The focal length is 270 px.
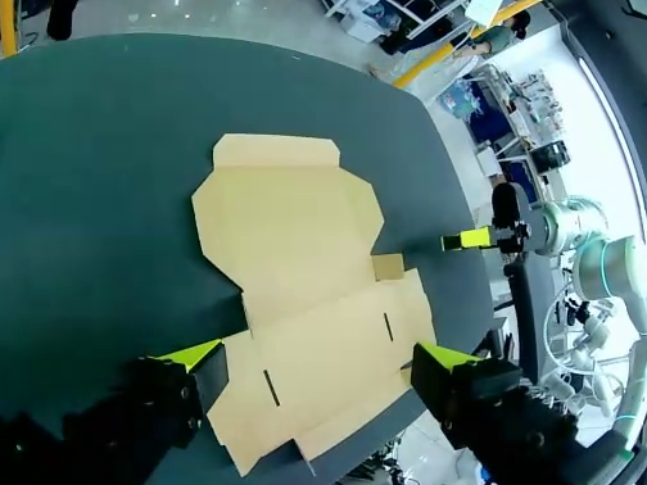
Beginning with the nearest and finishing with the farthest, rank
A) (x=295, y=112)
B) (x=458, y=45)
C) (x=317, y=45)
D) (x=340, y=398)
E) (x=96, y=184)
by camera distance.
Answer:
(x=96, y=184) → (x=340, y=398) → (x=295, y=112) → (x=458, y=45) → (x=317, y=45)

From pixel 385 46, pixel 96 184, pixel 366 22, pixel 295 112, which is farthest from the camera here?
pixel 385 46

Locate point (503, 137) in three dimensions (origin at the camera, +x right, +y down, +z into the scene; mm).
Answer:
(2803, -1642, 3308)

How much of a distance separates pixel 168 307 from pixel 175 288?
0.02 meters

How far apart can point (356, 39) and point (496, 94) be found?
8.126 ft

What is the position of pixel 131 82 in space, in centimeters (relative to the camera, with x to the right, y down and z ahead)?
(-23.9, -20.3, 23.2)

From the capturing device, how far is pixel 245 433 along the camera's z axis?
21.3cm

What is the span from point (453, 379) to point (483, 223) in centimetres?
238.0

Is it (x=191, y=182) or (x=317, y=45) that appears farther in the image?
(x=317, y=45)

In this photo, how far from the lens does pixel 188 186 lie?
0.840ft

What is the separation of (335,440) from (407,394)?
15.3cm

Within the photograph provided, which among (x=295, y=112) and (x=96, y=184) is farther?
(x=295, y=112)

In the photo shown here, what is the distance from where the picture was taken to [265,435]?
22.6cm

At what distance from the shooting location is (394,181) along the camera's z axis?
1.543 ft

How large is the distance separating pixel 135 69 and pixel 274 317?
36.6 centimetres

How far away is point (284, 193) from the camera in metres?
0.32

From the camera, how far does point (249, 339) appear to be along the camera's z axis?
9.95 inches

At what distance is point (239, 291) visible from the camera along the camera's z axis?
0.26m

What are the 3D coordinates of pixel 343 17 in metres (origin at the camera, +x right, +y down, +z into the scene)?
(0.223, -2.451, 2.183)

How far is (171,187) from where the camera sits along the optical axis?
24.5 cm

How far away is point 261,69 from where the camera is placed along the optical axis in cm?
35.9

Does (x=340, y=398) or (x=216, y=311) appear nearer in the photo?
(x=216, y=311)

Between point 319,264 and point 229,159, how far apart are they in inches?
6.42
